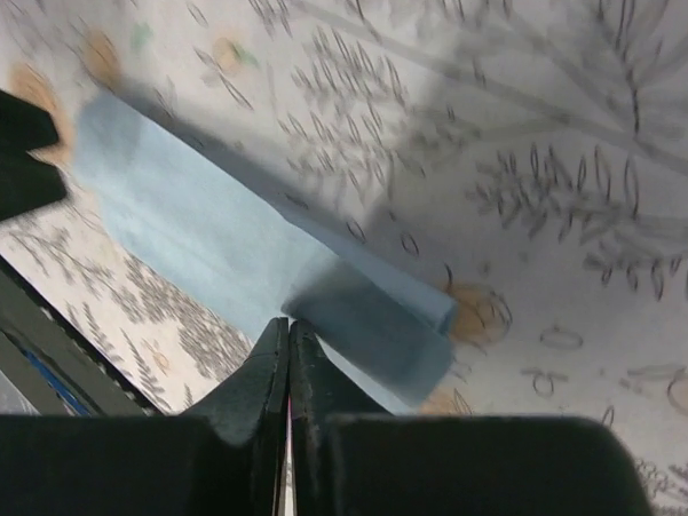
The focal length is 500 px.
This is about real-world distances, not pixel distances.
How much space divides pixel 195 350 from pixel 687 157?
169mm

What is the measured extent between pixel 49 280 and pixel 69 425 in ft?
0.841

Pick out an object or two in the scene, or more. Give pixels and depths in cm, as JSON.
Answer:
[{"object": "blue cloth", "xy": [194, 231], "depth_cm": 16.0}]

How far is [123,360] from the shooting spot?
23.7cm

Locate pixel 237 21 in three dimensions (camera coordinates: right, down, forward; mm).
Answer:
(-27, -61, 125)

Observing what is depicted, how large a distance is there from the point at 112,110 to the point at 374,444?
0.164 metres

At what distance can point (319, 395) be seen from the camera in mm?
85

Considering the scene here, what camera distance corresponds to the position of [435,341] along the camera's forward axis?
0.129m

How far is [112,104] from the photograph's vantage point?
16.0 centimetres

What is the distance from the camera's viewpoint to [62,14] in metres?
0.158

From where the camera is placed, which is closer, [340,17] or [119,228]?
[340,17]

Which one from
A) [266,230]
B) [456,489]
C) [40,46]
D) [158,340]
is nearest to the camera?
[456,489]

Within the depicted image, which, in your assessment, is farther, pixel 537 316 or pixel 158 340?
pixel 158 340

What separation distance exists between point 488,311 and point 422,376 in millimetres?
27

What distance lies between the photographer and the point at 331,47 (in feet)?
0.377

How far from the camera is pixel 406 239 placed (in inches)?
4.92

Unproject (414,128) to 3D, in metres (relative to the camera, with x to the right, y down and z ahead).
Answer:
(0.015, -0.029, 0.113)

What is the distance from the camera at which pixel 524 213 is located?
0.353 ft
